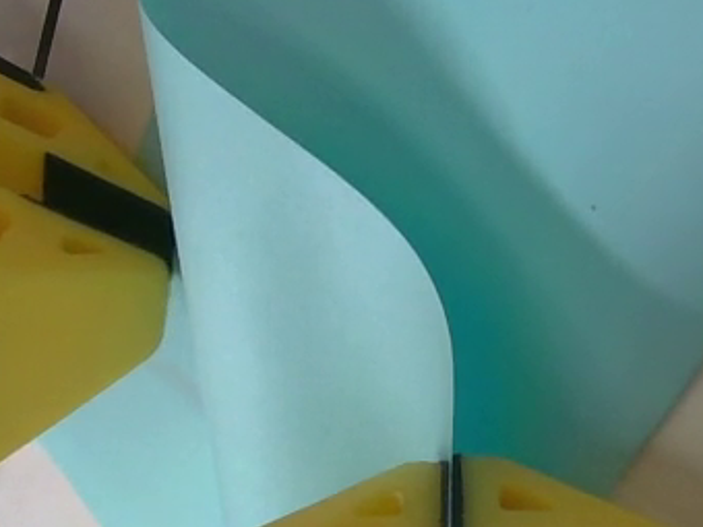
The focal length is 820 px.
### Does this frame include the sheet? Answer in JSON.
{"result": true}

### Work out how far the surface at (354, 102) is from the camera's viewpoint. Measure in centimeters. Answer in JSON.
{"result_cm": 11.0}

